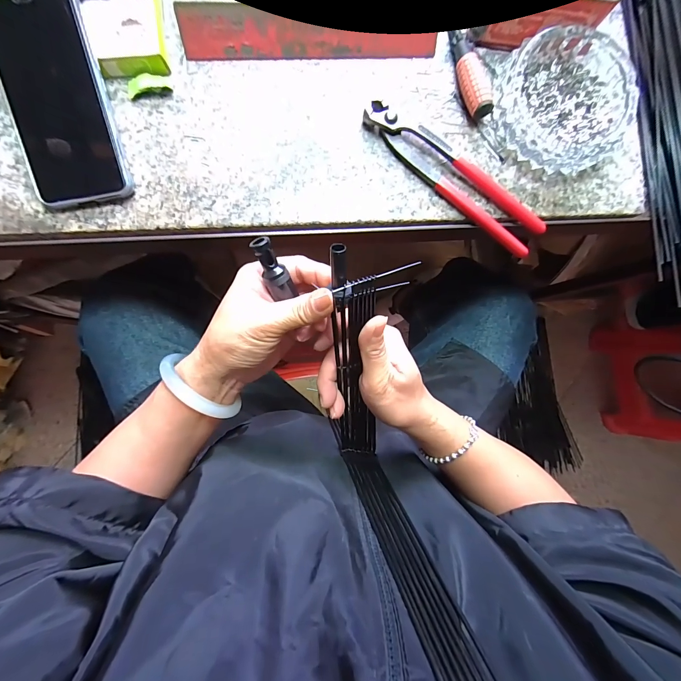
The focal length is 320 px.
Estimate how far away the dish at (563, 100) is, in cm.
29.3
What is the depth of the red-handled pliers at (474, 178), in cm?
29.4
